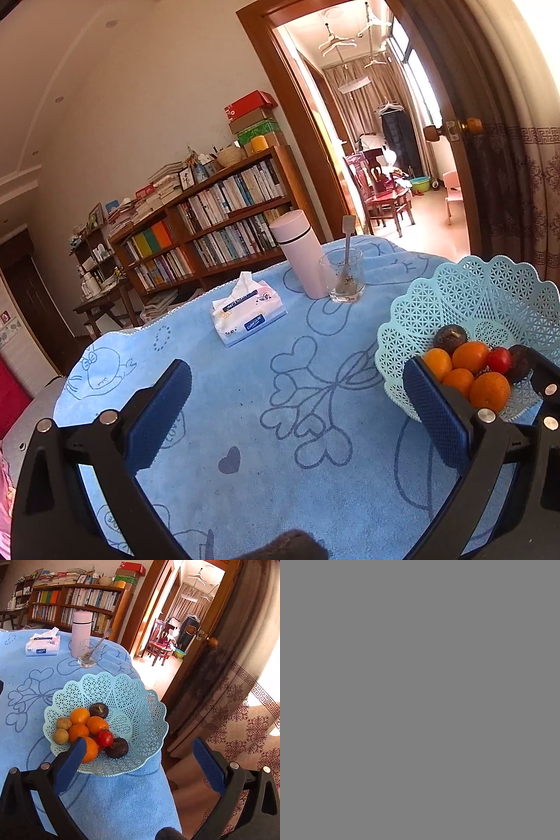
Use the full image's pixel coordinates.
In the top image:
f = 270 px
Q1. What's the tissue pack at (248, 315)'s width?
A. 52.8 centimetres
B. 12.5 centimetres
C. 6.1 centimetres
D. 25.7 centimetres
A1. B.

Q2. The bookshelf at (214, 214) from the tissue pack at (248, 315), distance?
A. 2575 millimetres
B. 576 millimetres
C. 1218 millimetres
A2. C.

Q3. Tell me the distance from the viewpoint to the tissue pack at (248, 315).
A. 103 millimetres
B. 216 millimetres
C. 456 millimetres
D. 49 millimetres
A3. C.

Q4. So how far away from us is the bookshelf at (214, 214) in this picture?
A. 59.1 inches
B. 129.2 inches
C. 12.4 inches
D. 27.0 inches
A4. A.

